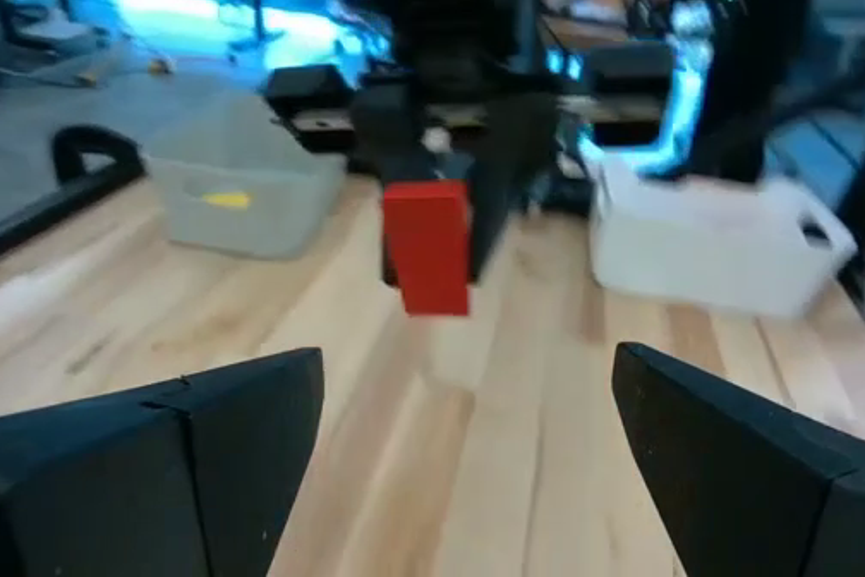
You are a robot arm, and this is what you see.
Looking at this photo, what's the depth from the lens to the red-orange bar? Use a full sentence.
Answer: The estimated depth of the red-orange bar from the camera is 207 millimetres.
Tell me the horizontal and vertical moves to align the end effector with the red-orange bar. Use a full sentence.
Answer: Getting the TCP in line with the red-orange bar takes 8 millimetres to the left and 8 millimetres up.
